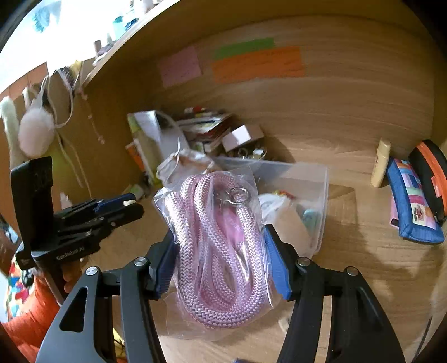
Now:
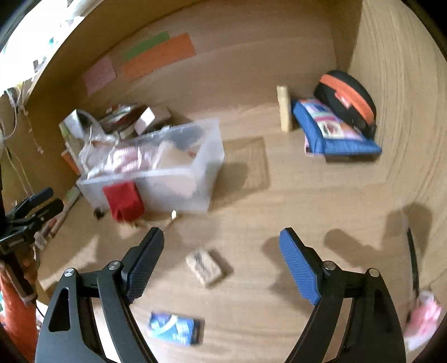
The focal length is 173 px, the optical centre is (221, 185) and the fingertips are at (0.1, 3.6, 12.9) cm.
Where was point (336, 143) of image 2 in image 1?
[418, 230]
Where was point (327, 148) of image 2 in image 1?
[412, 234]
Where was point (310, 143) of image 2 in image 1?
[399, 221]
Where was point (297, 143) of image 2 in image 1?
[383, 205]
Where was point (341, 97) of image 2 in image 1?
[436, 184]
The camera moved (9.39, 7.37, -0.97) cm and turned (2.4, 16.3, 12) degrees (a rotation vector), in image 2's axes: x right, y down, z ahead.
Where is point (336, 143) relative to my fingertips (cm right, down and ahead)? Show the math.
In image 1: (418, 230)
Lens distortion: too large to triangulate
Estimated depth ≈ 19.7 cm
Right of the camera ≈ 16.1 cm
Down from the camera ≈ -5.9 cm
From the fingertips = (right, down, depth) - fingertips = (16.1, -5.9, 19.7) - (0.1, 3.6, 12.9) = (16.0, -9.5, 6.8) cm
Is that point where the fingertips would close? no
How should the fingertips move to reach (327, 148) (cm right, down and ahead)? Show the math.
In image 1: (412, 234)
Lens distortion: too large to triangulate
Estimated depth ≈ 20.1 cm
Right of the camera ≈ 14.7 cm
Down from the camera ≈ -5.1 cm
From the fingertips = (right, down, depth) - fingertips = (14.7, -5.1, 20.1) - (0.1, 3.6, 12.9) = (14.6, -8.7, 7.2) cm
Is that point where the fingertips would close? no
